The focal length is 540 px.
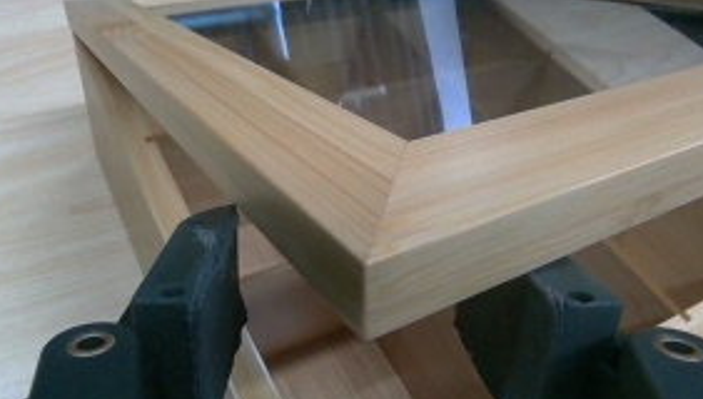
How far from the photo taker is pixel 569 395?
79 millimetres

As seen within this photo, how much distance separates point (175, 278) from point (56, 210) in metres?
0.213

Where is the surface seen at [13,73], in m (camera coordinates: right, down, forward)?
(-0.203, -0.076, 0.312)

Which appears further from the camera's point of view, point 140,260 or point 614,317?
point 140,260

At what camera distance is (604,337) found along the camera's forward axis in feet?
0.252

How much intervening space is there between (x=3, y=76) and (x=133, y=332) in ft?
1.028

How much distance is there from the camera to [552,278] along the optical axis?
8.3 centimetres

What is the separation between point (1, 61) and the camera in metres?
0.317

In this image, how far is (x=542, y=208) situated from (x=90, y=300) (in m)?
0.206

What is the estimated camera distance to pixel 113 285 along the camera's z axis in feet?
0.763

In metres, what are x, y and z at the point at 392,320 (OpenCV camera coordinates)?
(0.006, 0.017, 0.074)

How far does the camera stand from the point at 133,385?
0.059 m

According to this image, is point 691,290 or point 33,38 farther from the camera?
point 33,38

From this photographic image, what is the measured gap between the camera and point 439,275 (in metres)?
0.076

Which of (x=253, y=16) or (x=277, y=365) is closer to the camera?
(x=277, y=365)

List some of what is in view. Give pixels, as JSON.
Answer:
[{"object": "lid", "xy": [422, 170]}]

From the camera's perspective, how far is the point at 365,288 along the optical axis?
6.9cm

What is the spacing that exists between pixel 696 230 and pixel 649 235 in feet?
0.060
